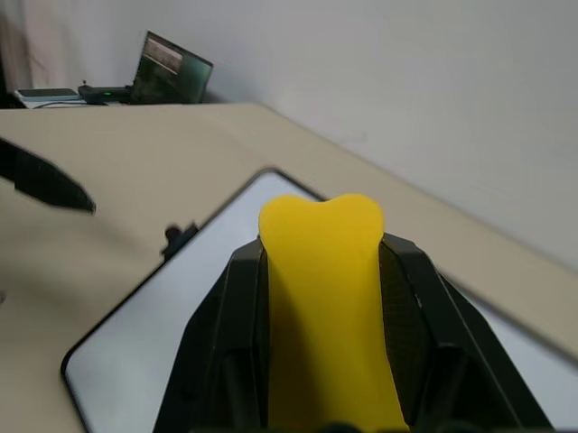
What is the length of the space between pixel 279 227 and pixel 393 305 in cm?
3.3

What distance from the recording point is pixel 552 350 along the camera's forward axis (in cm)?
16.9

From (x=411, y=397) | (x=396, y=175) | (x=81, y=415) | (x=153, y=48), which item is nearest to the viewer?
(x=411, y=397)

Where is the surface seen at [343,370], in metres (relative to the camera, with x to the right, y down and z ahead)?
(0.014, 0.036, 0.083)

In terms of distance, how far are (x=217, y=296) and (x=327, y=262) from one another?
3.0cm

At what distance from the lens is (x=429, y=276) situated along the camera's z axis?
7.2cm

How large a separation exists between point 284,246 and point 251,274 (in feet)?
0.052

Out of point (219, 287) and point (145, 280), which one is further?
point (145, 280)

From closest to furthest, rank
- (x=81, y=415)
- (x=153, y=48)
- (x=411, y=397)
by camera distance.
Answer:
(x=411, y=397), (x=81, y=415), (x=153, y=48)

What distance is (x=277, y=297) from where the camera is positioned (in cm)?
8.7

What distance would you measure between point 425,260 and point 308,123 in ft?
2.473

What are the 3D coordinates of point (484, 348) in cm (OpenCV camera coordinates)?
(3.5, 2.3, 6.1)

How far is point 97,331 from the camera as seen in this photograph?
234mm

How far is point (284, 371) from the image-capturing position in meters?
0.085

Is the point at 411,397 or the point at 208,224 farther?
the point at 208,224

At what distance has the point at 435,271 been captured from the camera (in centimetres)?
7.3

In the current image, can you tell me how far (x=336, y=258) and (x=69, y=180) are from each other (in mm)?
199

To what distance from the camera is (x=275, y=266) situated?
0.288 ft

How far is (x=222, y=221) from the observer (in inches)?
10.11

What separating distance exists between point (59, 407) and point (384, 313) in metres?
0.231

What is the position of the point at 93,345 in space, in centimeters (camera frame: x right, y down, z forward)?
(-12.4, 8.5, 22.9)

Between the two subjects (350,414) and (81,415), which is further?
(81,415)

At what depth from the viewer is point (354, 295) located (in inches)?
3.43
